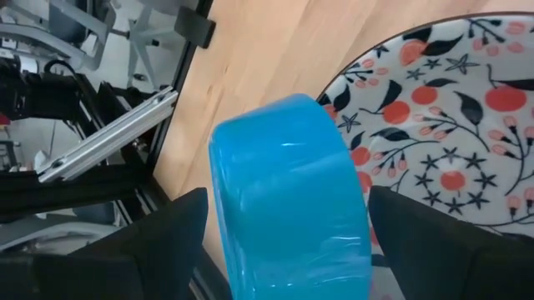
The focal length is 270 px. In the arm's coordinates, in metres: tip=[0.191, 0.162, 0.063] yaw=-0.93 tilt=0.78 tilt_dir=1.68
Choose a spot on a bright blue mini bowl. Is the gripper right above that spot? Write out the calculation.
Bright blue mini bowl: pixel (288, 196)
Spot straight below the gripper: (290, 197)
Gap right in the picture ~ 0.004 m
Gap up in the picture ~ 0.001 m
Picture right, in the arm's axes = (cos(yaw), sin(yaw)) = (cos(-0.93), sin(-0.93)) = (0.598, -0.802)
Picture up, in the arm's axes = (-sin(yaw), cos(yaw)) = (0.802, 0.598)
Move = gap right * picture right + gap up * picture up = 0.004 * (0.598, -0.802) + 0.001 * (0.802, 0.598) = (0.003, -0.003) m
New position = tip + move = (0.191, 0.162) + (0.003, -0.003) = (0.194, 0.159) m
Length of the move = sqrt(0.003**2 + (-0.003)**2) = 0.004 m
Lined up (within 0.02 m)? 0.004 < 0.02, so yes
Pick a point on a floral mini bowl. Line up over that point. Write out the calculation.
Floral mini bowl: pixel (442, 133)
Spot straight below the gripper: (290, 197)
Gap right in the picture ~ 0.045 m
Gap up in the picture ~ 0.027 m
Picture right, in the arm's axes = (cos(yaw), sin(yaw)) = (cos(-0.93), sin(-0.93)) = (0.598, -0.802)
Picture up, in the arm's axes = (-sin(yaw), cos(yaw)) = (0.802, 0.598)
Move = gap right * picture right + gap up * picture up = 0.045 * (0.598, -0.802) + 0.027 * (0.802, 0.598) = (0.049, -0.020) m
New position = tip + move = (0.191, 0.162) + (0.049, -0.020) = (0.240, 0.142) m
Length of the move = sqrt(0.049**2 + (-0.020)**2) = 0.053 m
Already lined up (within 0.02 m)? 0.053 >= 0.02, so no
